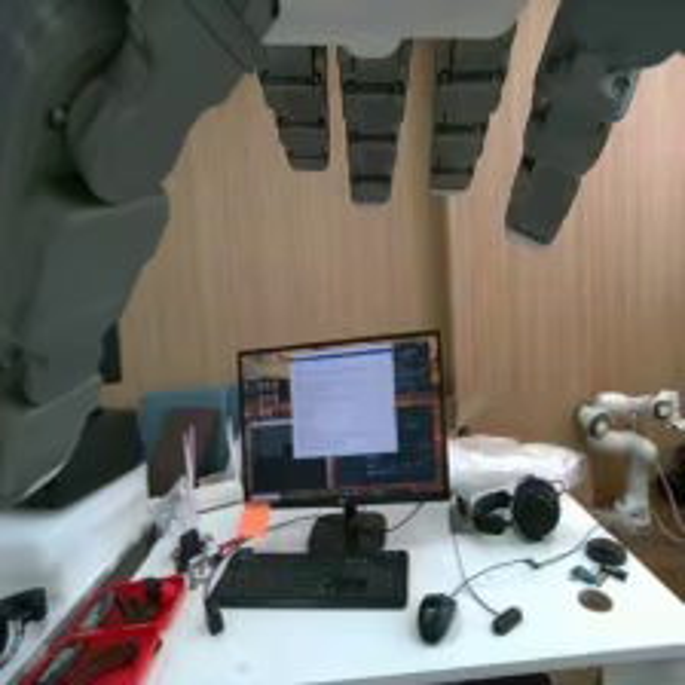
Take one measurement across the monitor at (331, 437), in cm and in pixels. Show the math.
Physical span ≈ 52.5 cm
Edge pixels: (244, 442), (445, 431)
Apparent span = √((445 - 244)² + (442 - 431)²) = 201 px
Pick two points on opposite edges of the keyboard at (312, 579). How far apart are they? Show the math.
Physical span ≈ 42.1 cm
Edge pixels: (221, 579), (405, 579)
Apparent span = 405 - 221 = 184 px
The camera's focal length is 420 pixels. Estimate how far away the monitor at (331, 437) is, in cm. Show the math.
Distance from the camera = focal length · physical span / apparent span = 420 · 52.5 / 201 = 109.7 cm
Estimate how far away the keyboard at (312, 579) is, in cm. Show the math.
Distance from the camera = focal length · physical span / apparent span = 420 · 42.1 / 184 = 96.1 cm
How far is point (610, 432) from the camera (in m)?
2.352
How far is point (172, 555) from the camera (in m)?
1.102
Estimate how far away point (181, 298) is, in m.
2.708
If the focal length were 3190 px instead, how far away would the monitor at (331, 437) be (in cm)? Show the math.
Distance from the camera = focal length · physical span / apparent span = 3190 · 52.5 / 201 = 833.2 cm
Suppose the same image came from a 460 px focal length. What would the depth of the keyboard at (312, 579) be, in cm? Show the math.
Distance from the camera = focal length · physical span / apparent span = 460 · 42.1 / 184 = 105.2 cm
